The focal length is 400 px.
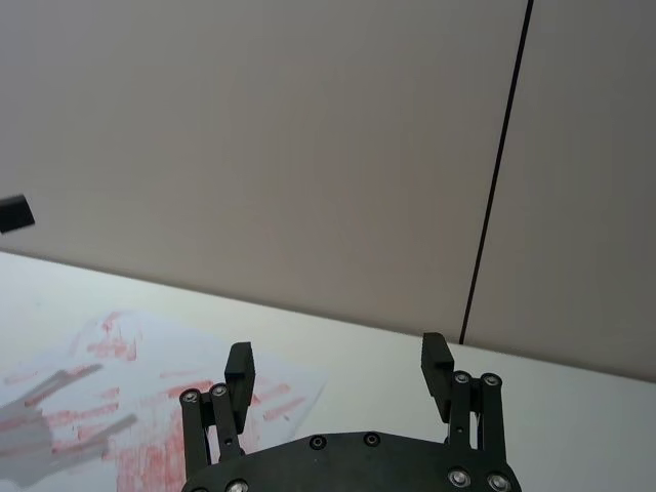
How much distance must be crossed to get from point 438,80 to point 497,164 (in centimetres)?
10.1

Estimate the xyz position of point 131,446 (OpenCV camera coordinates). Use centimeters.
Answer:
(-16.5, 16.6, 33.0)

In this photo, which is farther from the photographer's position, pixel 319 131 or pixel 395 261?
pixel 395 261

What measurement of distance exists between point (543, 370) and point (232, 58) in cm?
48.0

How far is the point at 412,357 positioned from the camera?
0.449 metres

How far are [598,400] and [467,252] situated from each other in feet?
0.650

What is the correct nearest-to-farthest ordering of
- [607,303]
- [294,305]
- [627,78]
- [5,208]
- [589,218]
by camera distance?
[5,208]
[627,78]
[589,218]
[607,303]
[294,305]

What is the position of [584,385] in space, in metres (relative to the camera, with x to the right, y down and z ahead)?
(0.272, 0.150, 0.426)

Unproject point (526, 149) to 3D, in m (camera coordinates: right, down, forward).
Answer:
(0.188, -0.093, 0.384)

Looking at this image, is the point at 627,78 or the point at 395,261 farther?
the point at 395,261

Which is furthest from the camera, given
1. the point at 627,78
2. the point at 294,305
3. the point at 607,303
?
the point at 294,305

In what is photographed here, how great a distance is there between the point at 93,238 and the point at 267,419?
1.267ft

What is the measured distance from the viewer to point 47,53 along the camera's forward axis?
0.480m

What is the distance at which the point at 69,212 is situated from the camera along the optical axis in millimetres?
564

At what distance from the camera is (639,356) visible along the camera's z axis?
42.8 cm

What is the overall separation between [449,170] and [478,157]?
3.0 centimetres

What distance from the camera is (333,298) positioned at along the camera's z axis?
0.503 m

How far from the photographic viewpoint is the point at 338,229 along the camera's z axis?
1.531ft

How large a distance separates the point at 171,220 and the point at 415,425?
0.380 m

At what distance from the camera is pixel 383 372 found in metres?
0.425

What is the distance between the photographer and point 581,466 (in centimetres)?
34.2

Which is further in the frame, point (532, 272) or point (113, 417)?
point (532, 272)

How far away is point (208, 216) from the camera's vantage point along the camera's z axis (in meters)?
0.507
